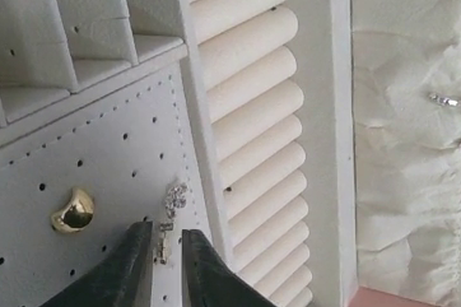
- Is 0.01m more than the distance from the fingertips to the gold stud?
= No.
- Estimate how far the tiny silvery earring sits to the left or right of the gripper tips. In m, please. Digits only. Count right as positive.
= 0.003
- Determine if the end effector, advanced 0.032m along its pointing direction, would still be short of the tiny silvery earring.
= No.
